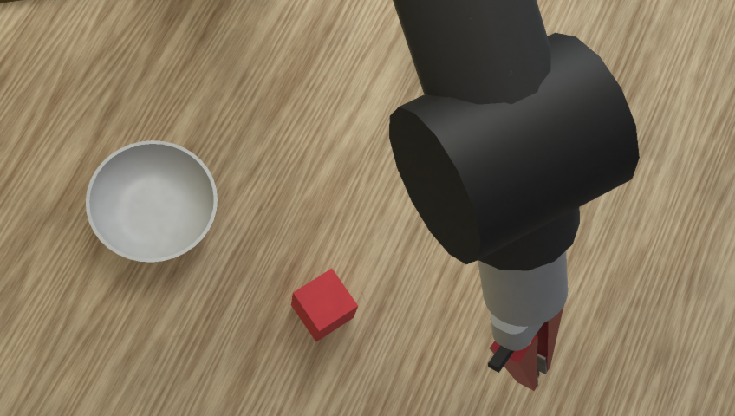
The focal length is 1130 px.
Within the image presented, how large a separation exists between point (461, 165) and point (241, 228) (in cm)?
40.2

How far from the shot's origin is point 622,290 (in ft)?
3.19

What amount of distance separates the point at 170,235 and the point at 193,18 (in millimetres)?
208

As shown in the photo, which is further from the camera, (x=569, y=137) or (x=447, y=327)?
(x=447, y=327)

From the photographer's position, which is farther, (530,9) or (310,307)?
(310,307)

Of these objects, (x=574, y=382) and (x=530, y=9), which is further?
(x=574, y=382)

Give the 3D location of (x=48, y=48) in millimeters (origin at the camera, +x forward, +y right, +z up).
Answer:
(992, -280, 140)

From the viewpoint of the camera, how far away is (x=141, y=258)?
35.78 inches

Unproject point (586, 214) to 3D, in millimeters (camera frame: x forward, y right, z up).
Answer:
(993, 192, -6)

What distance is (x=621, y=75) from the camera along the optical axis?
3.427 feet

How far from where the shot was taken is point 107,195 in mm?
941

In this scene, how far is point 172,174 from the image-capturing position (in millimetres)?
957

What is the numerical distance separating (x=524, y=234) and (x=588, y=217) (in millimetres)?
383

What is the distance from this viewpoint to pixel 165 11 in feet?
3.33

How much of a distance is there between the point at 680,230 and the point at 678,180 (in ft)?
0.16

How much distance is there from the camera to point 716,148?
1029mm

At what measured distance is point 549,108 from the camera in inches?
23.70
